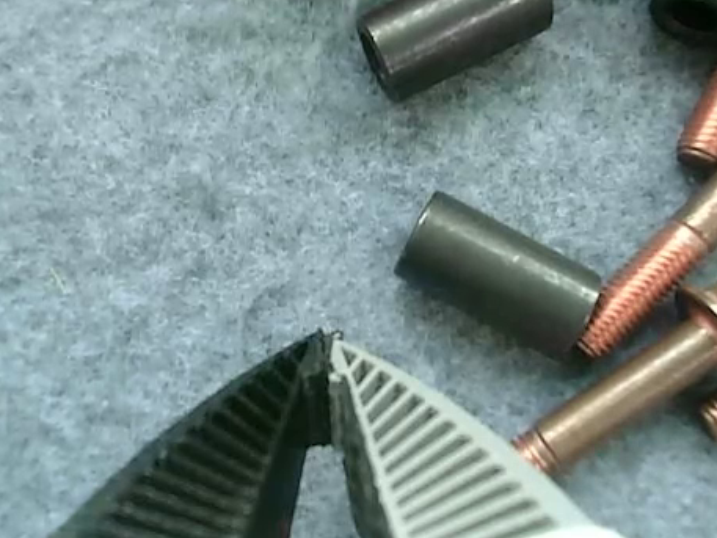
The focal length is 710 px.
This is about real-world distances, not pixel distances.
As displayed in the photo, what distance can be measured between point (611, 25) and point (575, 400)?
75mm

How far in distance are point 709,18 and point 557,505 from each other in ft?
0.329

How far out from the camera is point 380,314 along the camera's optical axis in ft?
0.454

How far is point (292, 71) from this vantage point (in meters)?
0.143

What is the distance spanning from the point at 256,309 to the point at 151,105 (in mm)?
47

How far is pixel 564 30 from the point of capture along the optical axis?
5.56 inches

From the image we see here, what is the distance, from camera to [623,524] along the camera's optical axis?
5.25 inches

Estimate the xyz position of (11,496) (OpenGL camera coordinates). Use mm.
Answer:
(-67, -44, -139)

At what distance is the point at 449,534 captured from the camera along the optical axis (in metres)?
0.084

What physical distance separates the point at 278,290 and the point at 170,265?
22 mm

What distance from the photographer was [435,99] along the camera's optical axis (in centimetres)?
14.1

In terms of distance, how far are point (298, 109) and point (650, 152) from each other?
7.0cm

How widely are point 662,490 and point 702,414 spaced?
0.053 feet

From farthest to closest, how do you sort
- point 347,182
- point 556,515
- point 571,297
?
point 347,182 > point 571,297 > point 556,515

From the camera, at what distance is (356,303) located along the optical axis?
139 millimetres

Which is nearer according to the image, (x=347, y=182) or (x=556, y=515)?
(x=556, y=515)

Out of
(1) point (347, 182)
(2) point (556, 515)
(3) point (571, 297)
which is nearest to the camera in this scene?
(2) point (556, 515)

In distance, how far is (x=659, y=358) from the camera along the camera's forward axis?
0.411 ft

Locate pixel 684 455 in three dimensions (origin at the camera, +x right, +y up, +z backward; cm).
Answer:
(6.1, -3.5, -13.4)

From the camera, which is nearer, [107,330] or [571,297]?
[571,297]

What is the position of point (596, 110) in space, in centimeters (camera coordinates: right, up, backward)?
(4.8, 3.2, -14.0)

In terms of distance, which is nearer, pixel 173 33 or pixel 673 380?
pixel 673 380

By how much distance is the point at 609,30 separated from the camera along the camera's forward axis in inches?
5.54
